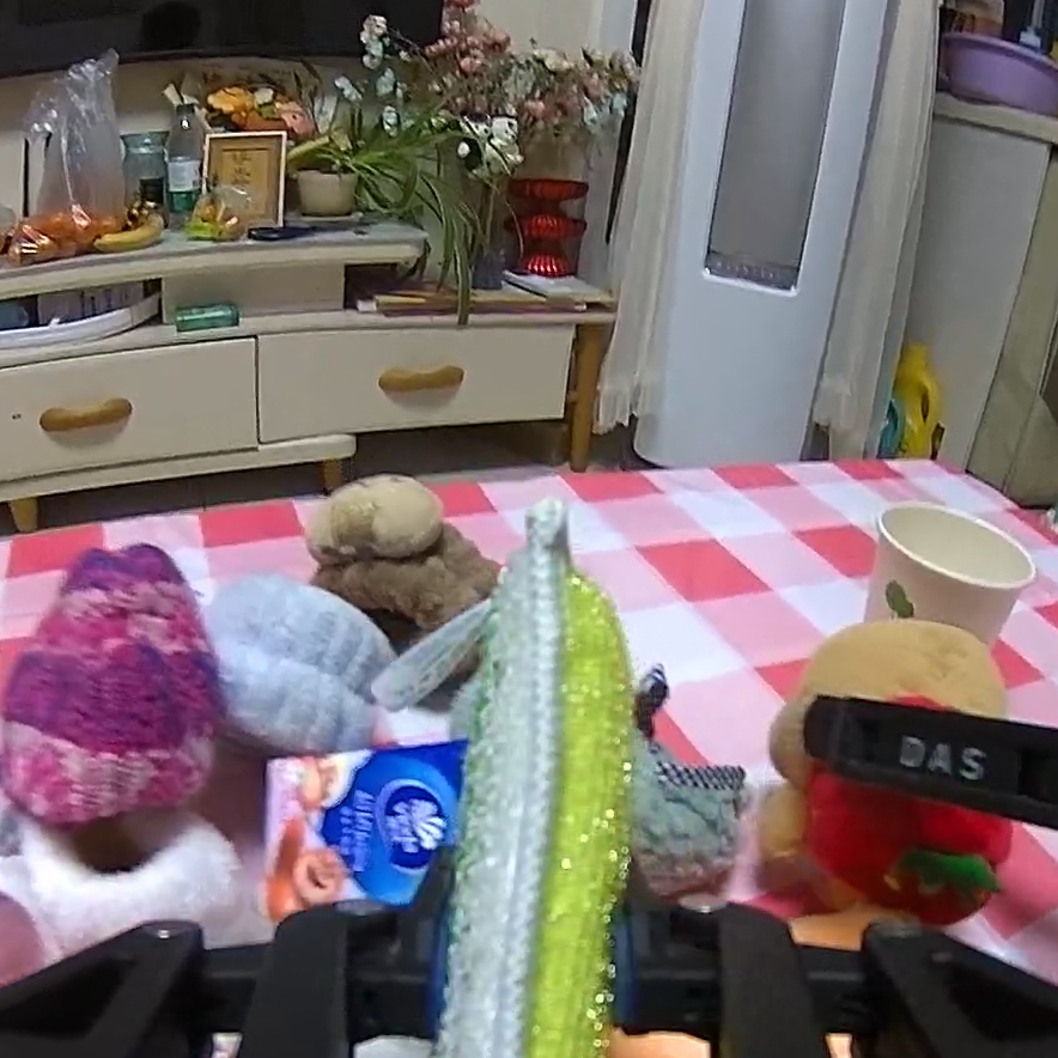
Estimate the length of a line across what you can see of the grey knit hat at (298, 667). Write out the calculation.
Actual span ≈ 4.8 cm
Edge pixels: (298, 582), (298, 755)
Apparent span = 755 − 582 = 173 px
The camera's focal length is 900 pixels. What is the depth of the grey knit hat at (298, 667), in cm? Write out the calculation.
Distance from the camera = focal length × actual span ÷ apparent span = 900 × 4.8 ÷ 173 = 25.0 cm
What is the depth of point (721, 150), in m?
1.239
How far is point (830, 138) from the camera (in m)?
1.181
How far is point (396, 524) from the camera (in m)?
0.312
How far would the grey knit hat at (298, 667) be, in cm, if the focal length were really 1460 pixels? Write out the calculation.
Distance from the camera = focal length × actual span ÷ apparent span = 1460 × 4.8 ÷ 173 = 40.5 cm
